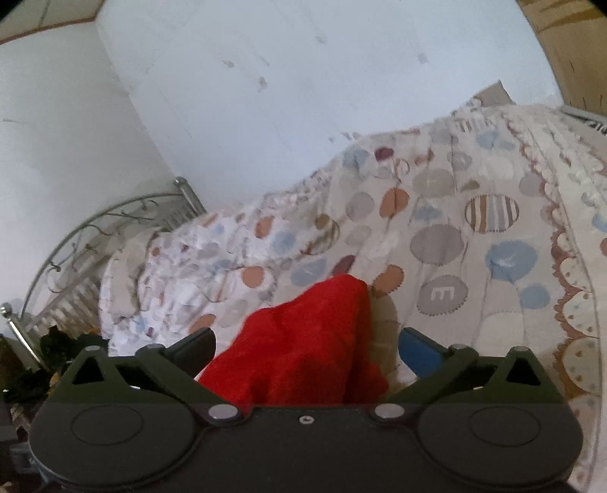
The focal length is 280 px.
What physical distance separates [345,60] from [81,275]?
1.727m

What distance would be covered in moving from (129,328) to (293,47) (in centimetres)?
143.0

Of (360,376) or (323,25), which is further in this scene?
(323,25)

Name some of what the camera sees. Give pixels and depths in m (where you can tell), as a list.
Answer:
- pale wall (266,95): 1.325 m
- red garment (304,341)

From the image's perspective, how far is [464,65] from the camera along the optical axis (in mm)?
885

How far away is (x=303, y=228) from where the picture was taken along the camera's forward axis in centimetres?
57.4

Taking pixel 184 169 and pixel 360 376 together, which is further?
pixel 184 169

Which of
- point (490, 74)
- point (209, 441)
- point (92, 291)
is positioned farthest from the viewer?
point (92, 291)

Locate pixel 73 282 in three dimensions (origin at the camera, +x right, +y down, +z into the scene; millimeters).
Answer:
(-1236, 107, 1118)

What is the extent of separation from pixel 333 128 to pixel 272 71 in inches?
17.97

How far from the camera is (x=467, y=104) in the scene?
2.723ft

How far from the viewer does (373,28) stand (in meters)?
0.939

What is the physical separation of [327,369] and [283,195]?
0.554m

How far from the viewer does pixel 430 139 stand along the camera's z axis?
509 millimetres

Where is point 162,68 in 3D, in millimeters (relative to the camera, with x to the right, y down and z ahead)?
(-973, -1298, 1394)

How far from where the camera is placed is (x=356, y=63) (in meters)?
1.075

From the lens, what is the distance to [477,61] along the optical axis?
0.841 meters

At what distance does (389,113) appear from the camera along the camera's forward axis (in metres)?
1.168
